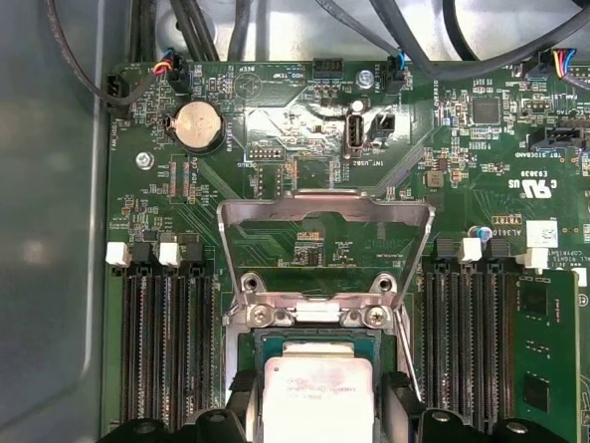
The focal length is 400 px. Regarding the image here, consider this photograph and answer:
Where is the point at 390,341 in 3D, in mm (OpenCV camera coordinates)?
(39, 49, 160)

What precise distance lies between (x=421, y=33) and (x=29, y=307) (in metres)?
0.195

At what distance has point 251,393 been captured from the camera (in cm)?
13.0

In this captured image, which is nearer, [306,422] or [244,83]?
[306,422]

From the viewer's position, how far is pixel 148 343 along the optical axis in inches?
6.35

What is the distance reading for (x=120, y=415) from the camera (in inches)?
6.28

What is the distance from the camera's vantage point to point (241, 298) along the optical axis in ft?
0.529

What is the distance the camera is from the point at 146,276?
0.159 metres

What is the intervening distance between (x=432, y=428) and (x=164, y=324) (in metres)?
0.110

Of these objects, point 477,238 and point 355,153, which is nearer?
point 477,238

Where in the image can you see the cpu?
[313, 392]

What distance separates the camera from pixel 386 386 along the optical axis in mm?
140

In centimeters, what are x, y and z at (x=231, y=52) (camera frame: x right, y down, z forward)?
(-3.0, -8.0, 18.8)

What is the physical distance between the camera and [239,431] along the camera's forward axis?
0.097 m

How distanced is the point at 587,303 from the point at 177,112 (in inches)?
7.42

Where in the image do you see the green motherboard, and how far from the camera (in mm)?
(478, 168), 167 mm

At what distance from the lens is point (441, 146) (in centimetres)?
16.8

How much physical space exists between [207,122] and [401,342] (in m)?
0.121

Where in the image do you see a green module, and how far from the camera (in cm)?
(547, 348), 13.7 cm

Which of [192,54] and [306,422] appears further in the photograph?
[192,54]
